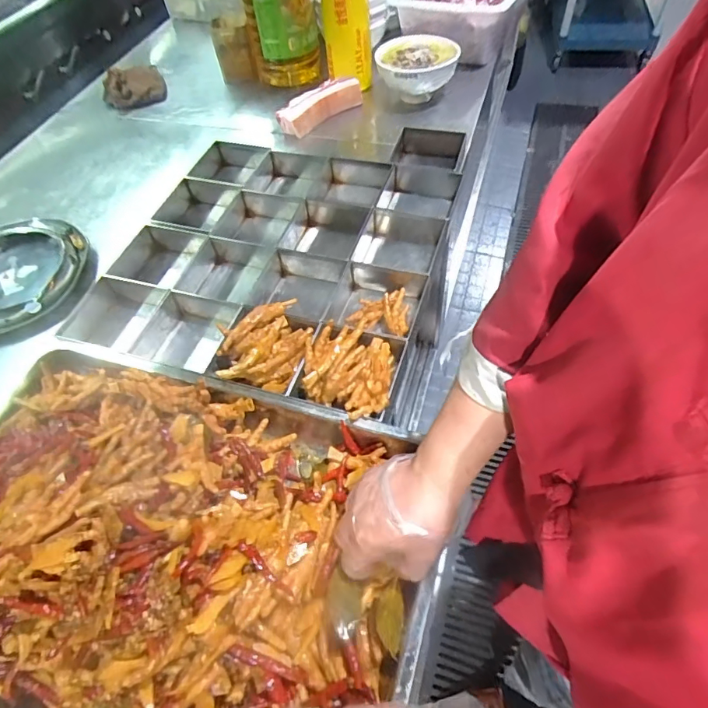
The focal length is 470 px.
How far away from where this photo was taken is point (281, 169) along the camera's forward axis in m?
0.951

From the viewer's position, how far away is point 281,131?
1074mm

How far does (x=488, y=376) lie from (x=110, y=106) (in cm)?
133.4

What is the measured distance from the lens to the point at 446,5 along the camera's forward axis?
113.7 cm

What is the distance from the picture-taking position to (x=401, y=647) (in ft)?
1.416

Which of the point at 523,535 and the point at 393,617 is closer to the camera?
the point at 523,535

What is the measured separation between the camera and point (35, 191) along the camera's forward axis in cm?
105.3

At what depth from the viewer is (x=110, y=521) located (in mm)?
466

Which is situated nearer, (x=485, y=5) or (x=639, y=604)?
(x=639, y=604)

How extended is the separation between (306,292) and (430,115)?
617 millimetres

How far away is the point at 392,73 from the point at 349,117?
0.422 ft

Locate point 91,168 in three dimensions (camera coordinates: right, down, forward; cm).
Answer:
(-60.5, -42.7, 108.9)

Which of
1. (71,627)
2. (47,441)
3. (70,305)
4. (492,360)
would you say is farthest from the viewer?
(70,305)

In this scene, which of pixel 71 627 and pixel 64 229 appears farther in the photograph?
pixel 64 229

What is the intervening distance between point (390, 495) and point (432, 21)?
1.206 metres

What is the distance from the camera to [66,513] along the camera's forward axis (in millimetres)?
462

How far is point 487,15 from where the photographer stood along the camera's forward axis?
1111mm

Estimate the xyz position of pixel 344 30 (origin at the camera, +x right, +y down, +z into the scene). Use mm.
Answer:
(-22, -726, 1062)

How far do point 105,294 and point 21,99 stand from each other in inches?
70.52

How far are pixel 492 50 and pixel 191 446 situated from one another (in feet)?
3.873

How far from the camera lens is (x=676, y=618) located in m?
0.202

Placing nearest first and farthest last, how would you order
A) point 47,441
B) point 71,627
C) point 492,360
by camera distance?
point 492,360, point 71,627, point 47,441

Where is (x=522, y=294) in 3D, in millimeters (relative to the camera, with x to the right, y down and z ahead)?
(119, -42, 335)
